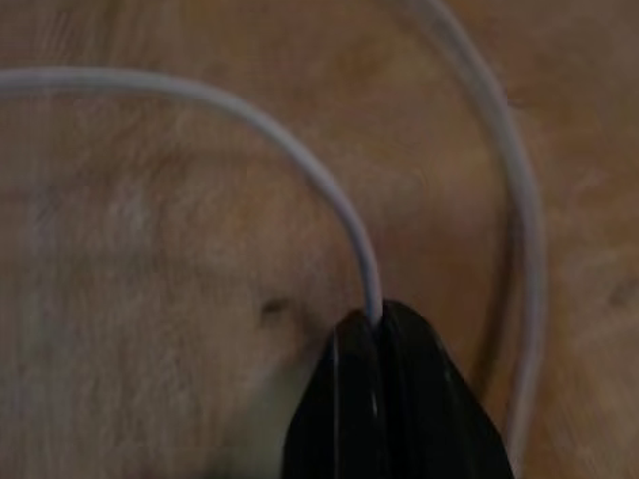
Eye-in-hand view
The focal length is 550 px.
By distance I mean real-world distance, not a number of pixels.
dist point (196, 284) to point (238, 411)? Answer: ~2.8cm.
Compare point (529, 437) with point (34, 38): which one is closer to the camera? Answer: Point (529, 437).
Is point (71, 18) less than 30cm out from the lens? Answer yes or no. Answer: Yes.
